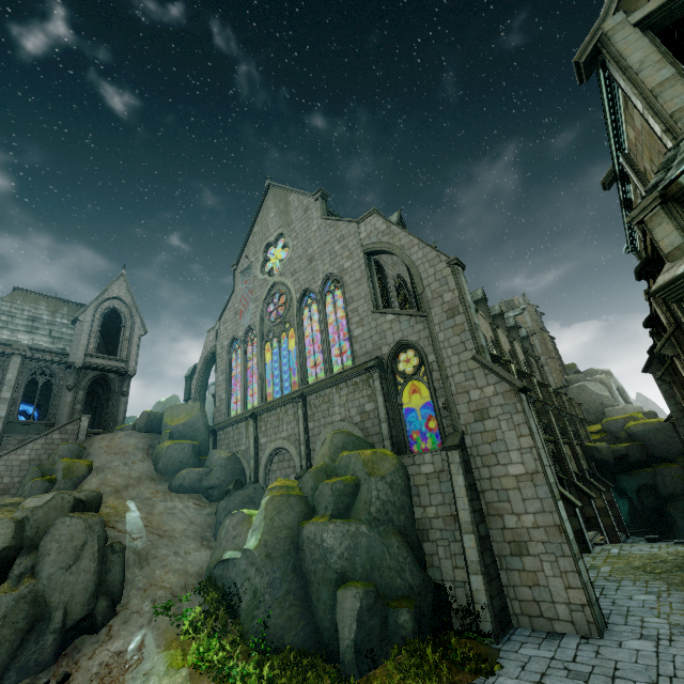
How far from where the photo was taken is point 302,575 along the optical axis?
1236 centimetres

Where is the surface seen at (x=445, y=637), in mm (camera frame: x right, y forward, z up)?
(2936, 9734, -8411)

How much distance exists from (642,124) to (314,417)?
1763 cm

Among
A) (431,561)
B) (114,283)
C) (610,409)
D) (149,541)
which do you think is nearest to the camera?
(431,561)

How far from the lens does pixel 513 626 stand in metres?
11.4

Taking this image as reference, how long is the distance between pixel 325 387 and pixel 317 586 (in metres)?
9.80

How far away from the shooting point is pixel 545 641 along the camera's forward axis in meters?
10.1

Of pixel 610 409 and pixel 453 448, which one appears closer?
pixel 453 448

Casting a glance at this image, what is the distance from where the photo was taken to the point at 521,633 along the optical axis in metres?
10.9

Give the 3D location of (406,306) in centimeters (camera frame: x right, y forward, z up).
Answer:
(450, 2380, 249)

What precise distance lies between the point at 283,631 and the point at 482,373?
11602 millimetres

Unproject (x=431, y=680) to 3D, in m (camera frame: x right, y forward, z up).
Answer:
(2.16, 8.29, -8.20)

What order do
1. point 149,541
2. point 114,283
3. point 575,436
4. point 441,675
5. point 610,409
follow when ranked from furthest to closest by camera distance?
1. point 610,409
2. point 575,436
3. point 114,283
4. point 149,541
5. point 441,675

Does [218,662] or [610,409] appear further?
[610,409]

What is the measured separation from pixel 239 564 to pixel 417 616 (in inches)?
272

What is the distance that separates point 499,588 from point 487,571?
2.82 feet

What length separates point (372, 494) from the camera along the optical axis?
12609mm

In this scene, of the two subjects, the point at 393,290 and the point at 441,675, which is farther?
the point at 393,290

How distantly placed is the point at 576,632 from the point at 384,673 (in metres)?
6.05

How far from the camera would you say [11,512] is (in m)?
12.9

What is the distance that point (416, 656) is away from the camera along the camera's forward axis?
29.0ft

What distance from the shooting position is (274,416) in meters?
22.2

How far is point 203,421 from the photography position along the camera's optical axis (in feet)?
84.9
